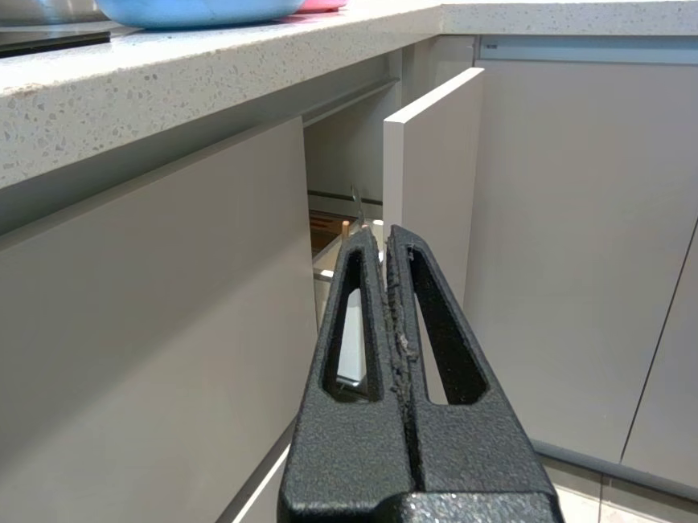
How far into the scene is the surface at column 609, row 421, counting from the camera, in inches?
36.0 in
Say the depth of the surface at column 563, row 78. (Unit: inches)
27.1 in
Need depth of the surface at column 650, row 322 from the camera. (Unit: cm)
80.1 cm
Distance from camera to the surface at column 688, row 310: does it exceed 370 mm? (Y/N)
Y
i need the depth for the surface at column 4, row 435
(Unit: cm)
27.8 cm
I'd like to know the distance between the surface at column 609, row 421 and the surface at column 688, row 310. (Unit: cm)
25.4 cm
